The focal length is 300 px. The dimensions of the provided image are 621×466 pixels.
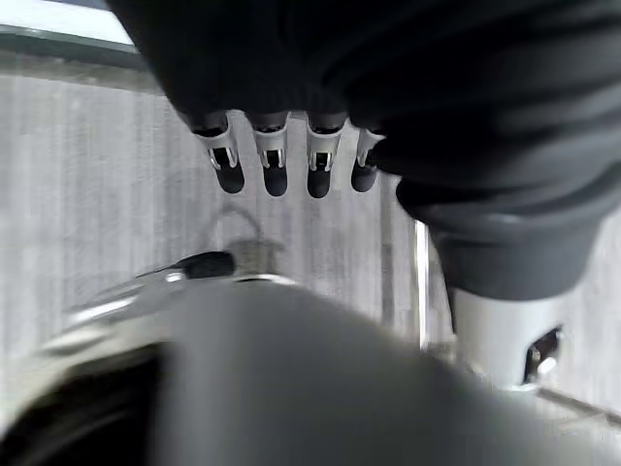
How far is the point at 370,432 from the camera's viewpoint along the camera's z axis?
2.75 inches

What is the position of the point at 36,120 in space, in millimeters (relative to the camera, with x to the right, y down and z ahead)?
(-446, -208, 482)

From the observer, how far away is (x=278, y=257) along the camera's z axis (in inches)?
23.63

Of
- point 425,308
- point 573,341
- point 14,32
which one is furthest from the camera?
point 573,341

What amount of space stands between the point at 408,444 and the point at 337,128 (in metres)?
0.126

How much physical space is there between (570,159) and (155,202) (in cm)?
58.5

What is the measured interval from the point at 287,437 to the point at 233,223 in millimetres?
530

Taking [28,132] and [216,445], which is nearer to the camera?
[216,445]

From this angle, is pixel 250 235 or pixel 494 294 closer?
pixel 494 294

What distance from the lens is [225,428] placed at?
81 millimetres

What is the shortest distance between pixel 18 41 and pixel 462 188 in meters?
0.642

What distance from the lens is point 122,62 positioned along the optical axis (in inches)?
19.47

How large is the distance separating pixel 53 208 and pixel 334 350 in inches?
23.48

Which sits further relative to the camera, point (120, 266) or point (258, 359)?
point (120, 266)

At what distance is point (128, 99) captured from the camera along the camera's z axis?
20.63 inches

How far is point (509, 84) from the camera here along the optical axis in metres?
0.044

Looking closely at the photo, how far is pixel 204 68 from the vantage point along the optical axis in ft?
0.260

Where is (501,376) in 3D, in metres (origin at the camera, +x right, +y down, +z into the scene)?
(0.049, 0.033, 0.080)

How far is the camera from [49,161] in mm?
486

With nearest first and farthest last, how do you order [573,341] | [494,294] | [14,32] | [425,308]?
[494,294], [14,32], [425,308], [573,341]

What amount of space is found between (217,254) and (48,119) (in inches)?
13.35

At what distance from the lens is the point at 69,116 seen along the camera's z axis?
0.496 meters

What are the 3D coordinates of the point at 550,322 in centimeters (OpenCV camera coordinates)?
(5.5, 1.7, 7.2)
